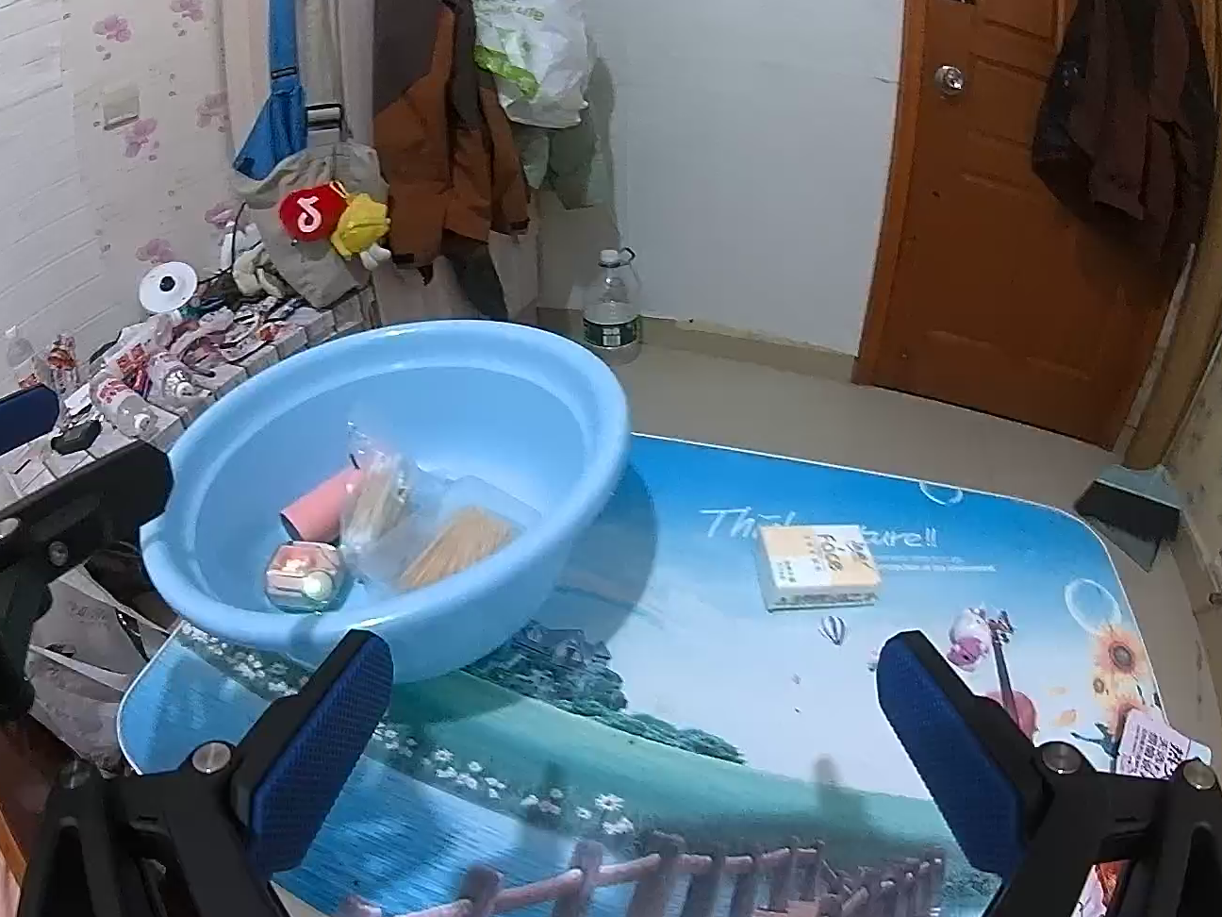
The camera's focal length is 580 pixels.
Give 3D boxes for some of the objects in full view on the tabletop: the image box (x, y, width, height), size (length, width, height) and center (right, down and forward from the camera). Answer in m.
- small yellow box: [755, 525, 125, 86], [0.064, 0.044, 0.024], [0.111, 0.062, 0.301] m

